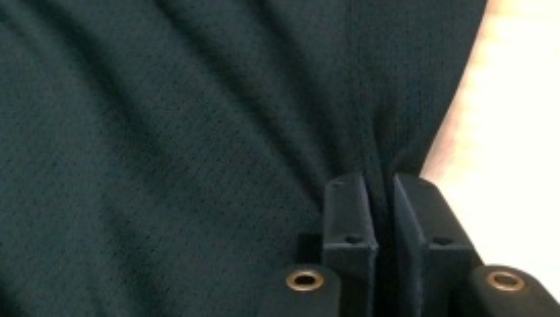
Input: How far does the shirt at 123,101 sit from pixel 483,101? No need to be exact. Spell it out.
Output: one hundred five millimetres
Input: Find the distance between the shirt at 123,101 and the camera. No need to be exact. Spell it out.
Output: one hundred thirty-six millimetres
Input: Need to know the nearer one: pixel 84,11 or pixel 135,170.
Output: pixel 135,170
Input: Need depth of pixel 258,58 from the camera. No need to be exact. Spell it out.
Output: one hundred thirty-three millimetres
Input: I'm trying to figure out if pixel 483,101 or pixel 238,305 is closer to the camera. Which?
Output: pixel 238,305
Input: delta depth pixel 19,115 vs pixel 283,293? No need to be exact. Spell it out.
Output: seventy-two millimetres
